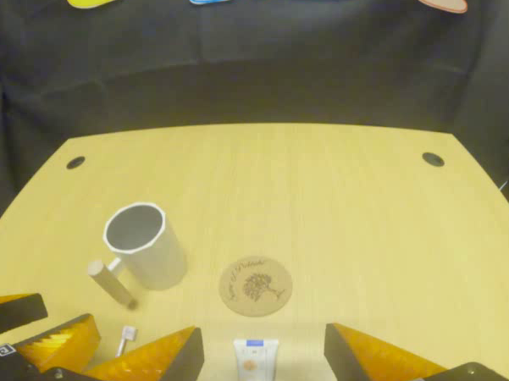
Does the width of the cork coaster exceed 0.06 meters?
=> Yep.
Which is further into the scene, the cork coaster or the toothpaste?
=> The cork coaster.
